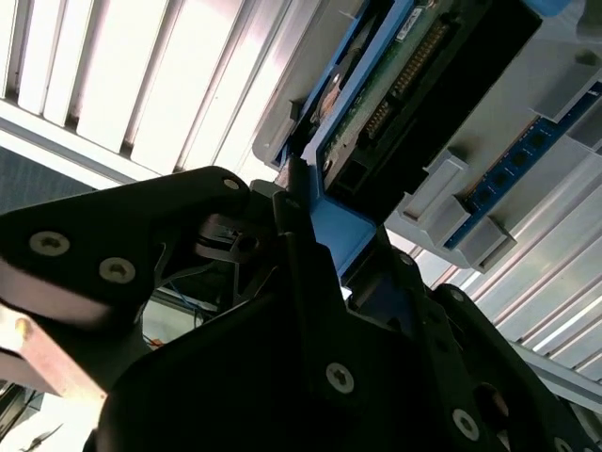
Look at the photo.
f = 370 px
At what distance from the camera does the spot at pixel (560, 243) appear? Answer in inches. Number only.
12.0
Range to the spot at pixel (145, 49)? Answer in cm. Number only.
23.5
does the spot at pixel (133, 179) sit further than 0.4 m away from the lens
No
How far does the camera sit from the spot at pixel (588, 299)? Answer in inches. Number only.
13.2
